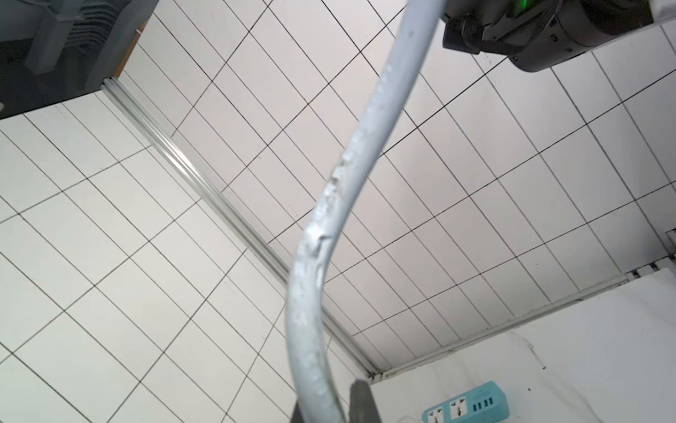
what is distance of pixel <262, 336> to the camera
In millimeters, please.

It's about 780 millimeters away.

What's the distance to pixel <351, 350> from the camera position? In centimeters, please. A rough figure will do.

94 centimeters from the camera.

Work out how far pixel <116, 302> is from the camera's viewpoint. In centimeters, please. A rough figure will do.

Roughly 60 centimeters from the viewpoint.

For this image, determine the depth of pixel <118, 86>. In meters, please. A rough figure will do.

It's roughly 0.74 meters from the lens.

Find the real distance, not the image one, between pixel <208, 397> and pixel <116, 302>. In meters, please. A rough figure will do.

About 0.22 meters apart.

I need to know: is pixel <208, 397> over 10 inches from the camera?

yes

